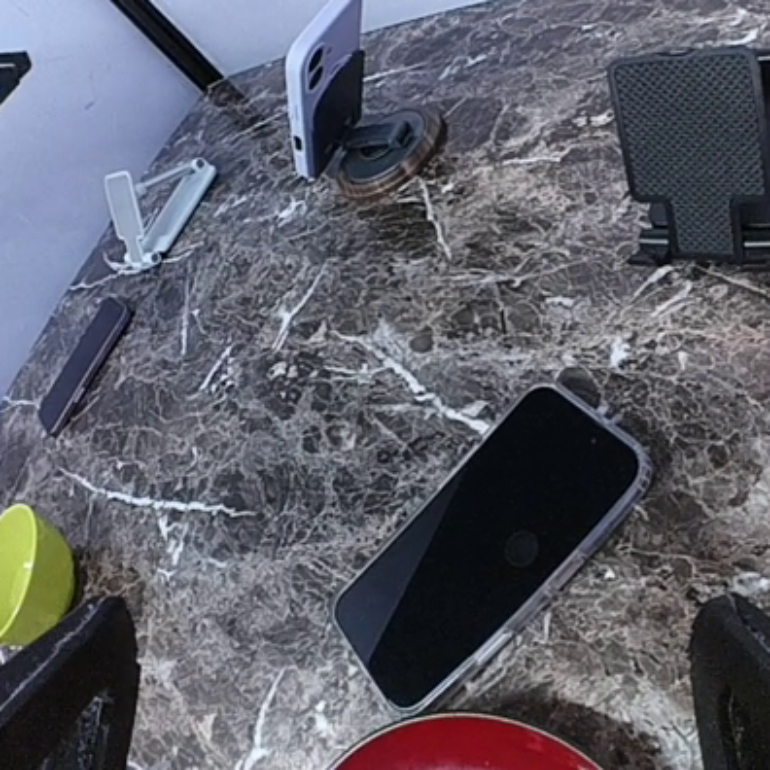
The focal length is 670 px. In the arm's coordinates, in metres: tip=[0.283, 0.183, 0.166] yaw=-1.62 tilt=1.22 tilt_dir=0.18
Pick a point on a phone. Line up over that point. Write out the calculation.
Phone: at (553, 477)
Spot straight below the gripper: (653, 701)
Offset right in the picture ≈ -0.026 m
Offset up in the picture ≈ 0.096 m
Picture right, in the arm's axes = (cos(yaw), sin(yaw)) = (cos(-1.62), sin(-1.62)) = (-0.049, -0.999)
Picture up, in the arm's axes = (-sin(yaw), cos(yaw)) = (0.999, -0.049)
Move = offset right × picture right + offset up × picture up = -0.026 × (-0.049, -0.999) + 0.096 × (0.999, -0.049) = (0.097, 0.021) m
New position = tip + move = (0.283, 0.183) + (0.097, 0.021) = (0.380, 0.204) m
Distance to move = √(0.097² + 0.021²) = 0.099 m
Lined up already (within 0.02 m)? 0.099 ≥ 0.02, so no
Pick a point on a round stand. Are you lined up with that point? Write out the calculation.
Round stand: at (387, 148)
Spot straight below the gripper: (653, 701)
Offset right in the picture ≈ -0.110 m
Offset up in the picture ≈ 0.370 m
Picture right, in the arm's axes = (cos(yaw), sin(yaw)) = (cos(-1.62), sin(-1.62)) = (-0.049, -0.999)
Picture up, in the arm's axes = (-sin(yaw), cos(yaw)) = (0.999, -0.049)
Move = offset right × picture right + offset up × picture up = -0.110 × (-0.049, -0.999) + 0.370 × (0.999, -0.049) = (0.375, 0.092) m
New position = tip + move = (0.283, 0.183) + (0.375, 0.092) = (0.658, 0.275) m
Distance to move = √(0.375² + 0.092²) = 0.386 m
Lined up (within 0.02 m)? 0.386 ≥ 0.02, so no
